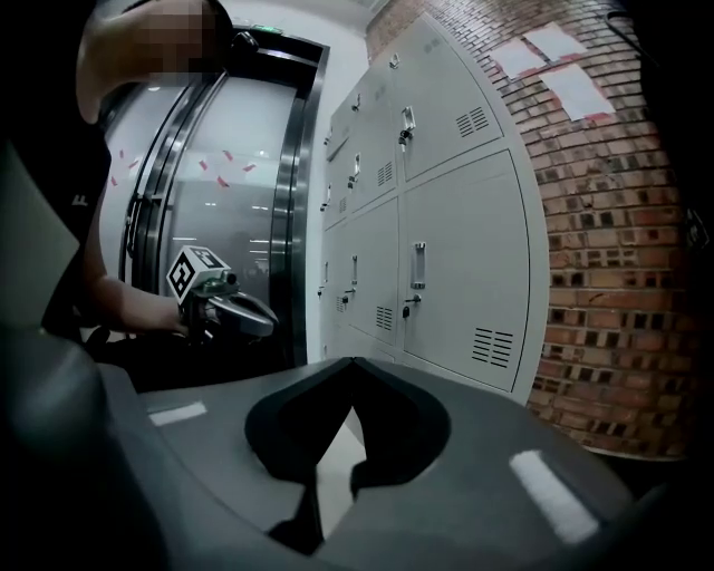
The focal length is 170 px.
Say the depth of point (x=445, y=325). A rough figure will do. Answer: Somewhere near 32 centimeters.
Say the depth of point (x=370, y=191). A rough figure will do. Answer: Somewhere near 55 centimeters.
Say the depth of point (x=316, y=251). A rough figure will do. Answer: Somewhere near 98 centimeters.
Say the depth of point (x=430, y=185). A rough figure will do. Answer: Somewhere near 35 centimeters.
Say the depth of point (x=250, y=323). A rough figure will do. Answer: Somewhere near 22 centimeters.
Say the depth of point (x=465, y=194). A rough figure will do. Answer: Somewhere near 28 centimeters.
